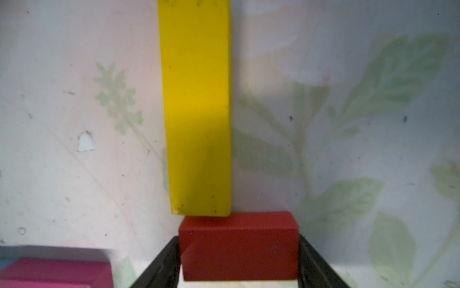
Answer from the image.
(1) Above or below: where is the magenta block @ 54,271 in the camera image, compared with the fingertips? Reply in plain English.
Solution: In the camera image, the magenta block @ 54,271 is below the fingertips.
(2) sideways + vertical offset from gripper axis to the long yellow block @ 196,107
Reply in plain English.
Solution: The alignment correction needed for the long yellow block @ 196,107 in the end effector's frame is 1.6 centimeters left and 7.0 centimeters up.
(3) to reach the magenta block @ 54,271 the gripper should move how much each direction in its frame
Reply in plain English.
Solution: The fingertips need to go 10.8 centimeters left, 1.8 centimeters down and 0.7 centimeters back.
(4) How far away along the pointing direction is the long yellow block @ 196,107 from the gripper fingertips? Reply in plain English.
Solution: 1.0 centimeters forward.
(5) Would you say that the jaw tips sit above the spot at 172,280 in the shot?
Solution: Yes.
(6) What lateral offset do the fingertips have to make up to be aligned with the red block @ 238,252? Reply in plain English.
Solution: Something like 0.3 centimeters right.
